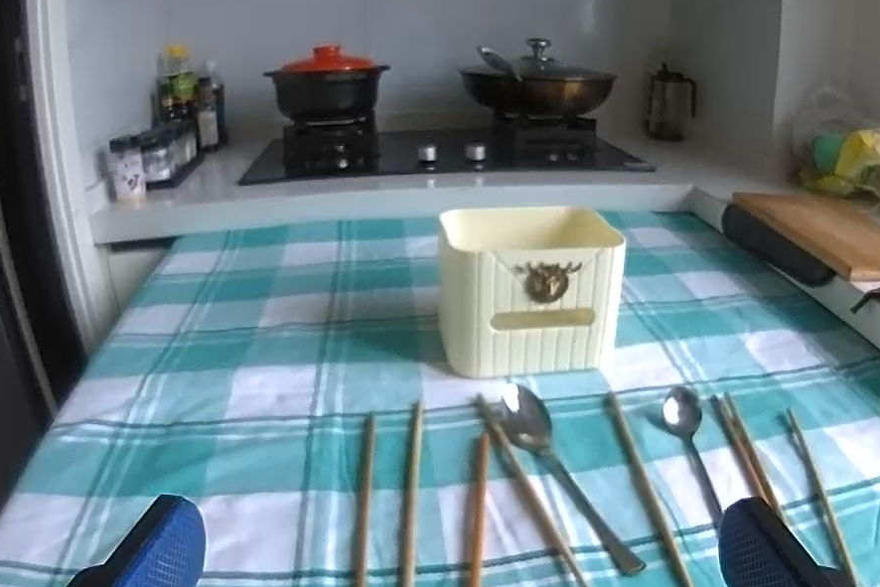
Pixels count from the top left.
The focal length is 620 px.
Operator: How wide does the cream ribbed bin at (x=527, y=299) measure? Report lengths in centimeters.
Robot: 16.5 centimeters
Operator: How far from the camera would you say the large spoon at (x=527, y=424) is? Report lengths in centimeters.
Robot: 48.7 centimeters
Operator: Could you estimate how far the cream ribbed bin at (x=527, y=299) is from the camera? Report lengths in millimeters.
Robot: 538 millimeters
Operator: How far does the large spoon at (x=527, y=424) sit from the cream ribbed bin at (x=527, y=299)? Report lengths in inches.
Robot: 4.5 inches
